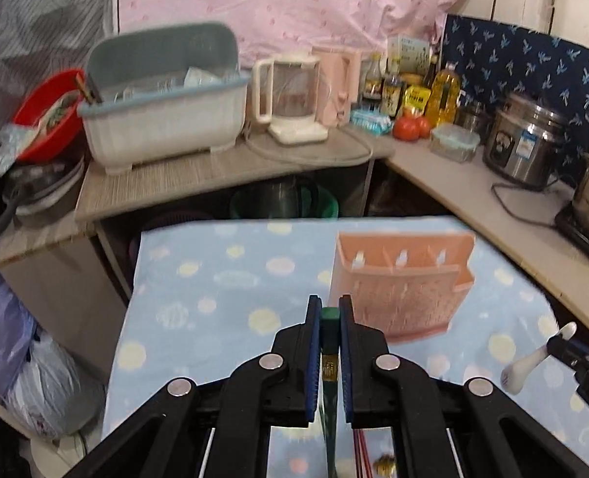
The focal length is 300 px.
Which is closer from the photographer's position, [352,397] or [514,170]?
[352,397]

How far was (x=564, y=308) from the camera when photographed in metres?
0.416

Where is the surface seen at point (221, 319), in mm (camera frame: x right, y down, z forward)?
(-108, 116, 418)

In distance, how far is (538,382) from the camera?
12.01 inches

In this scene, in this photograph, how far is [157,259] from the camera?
19.96 inches

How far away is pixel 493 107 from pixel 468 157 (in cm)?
42.8

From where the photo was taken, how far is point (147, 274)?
483 mm

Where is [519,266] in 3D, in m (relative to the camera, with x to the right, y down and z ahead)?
(0.479, 0.066, 0.513)

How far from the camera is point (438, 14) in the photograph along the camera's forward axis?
3.042 feet

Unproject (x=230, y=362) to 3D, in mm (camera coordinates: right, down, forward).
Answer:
(-87, 162, 364)

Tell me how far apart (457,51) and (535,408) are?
135.6 centimetres

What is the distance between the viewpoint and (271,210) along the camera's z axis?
0.899 m

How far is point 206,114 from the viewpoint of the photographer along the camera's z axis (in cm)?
61.1

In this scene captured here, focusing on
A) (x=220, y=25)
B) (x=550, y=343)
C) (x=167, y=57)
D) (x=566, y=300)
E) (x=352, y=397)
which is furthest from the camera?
(x=167, y=57)

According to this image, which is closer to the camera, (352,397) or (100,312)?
(352,397)

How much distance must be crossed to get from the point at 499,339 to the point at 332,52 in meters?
0.815

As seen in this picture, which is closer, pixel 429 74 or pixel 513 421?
pixel 513 421

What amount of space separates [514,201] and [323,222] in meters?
0.545

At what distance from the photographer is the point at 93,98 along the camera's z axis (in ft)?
1.577

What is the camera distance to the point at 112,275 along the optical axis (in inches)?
26.97

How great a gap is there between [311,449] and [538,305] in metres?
0.483

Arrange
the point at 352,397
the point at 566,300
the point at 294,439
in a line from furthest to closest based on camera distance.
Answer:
the point at 566,300
the point at 294,439
the point at 352,397

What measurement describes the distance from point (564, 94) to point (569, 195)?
37.4 centimetres
